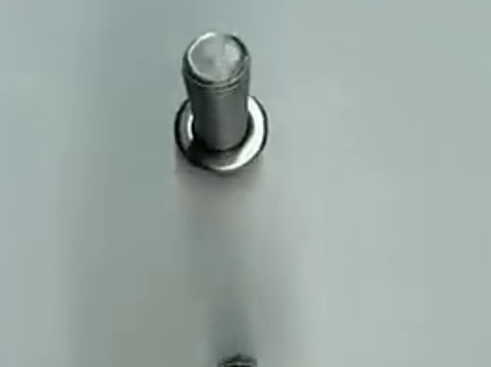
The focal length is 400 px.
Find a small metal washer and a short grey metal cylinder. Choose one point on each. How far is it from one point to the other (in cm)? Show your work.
Small metal washer: pixel (221, 162), depth ≈ 15.2 cm
Short grey metal cylinder: pixel (217, 70), depth ≈ 10.4 cm
Gap across the image ≈ 2.0 cm
Depth gap = 15.2 - 10.4 = 4.8 cm
Total distance = sqrt(gap across the image^2 + depth gap^2) = sqrt(2.0^2 + 4.8^2) = 5.2 cm
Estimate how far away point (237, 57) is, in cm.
10.4
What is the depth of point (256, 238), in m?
0.162
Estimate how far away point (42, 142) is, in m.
0.174
